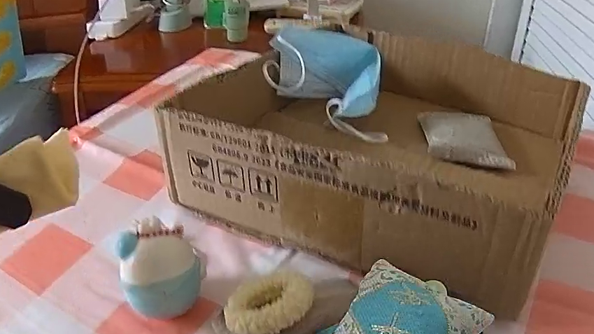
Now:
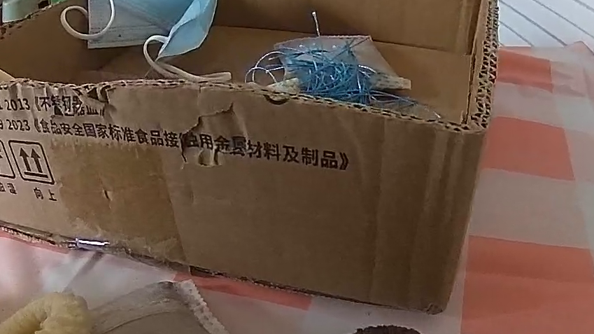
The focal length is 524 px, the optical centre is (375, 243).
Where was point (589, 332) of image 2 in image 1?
out of view
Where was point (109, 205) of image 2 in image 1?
[316, 223]
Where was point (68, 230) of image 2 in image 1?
[276, 232]
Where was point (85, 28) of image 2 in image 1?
[277, 79]
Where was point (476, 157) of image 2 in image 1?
[546, 234]
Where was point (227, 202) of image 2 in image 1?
[400, 235]
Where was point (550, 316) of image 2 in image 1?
out of view
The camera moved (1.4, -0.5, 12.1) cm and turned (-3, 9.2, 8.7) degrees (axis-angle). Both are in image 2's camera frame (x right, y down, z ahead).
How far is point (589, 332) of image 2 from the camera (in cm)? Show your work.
Match in image 1: out of view, so can't triangulate
Depth by eye: about 18.6 cm
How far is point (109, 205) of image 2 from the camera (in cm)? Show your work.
Match in image 1: (316, 223)
Lens distortion: too large to triangulate
Depth by eye: about 17.9 cm
